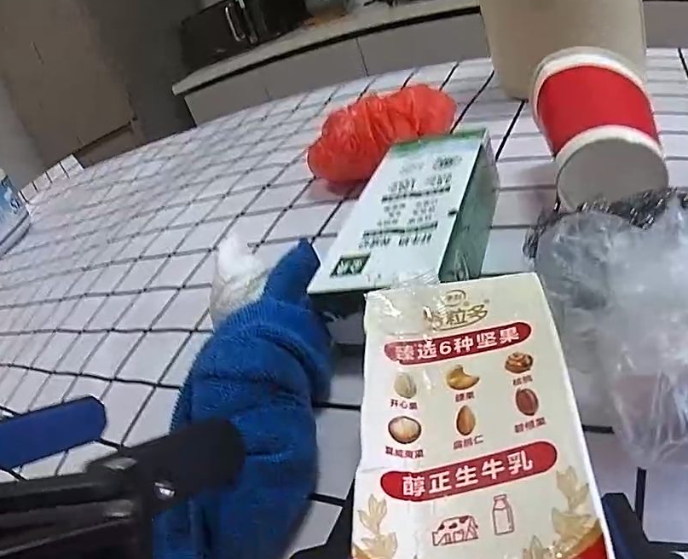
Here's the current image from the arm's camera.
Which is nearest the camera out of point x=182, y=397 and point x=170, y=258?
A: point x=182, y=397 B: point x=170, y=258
A
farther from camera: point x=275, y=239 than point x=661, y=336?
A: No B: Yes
B
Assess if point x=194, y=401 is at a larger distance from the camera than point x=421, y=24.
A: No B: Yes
A
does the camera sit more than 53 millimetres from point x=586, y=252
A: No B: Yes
B
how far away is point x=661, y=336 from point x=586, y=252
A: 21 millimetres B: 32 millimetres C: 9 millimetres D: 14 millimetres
B
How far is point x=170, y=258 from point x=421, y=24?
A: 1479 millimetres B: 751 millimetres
A
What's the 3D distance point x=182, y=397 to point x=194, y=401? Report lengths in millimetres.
12 millimetres
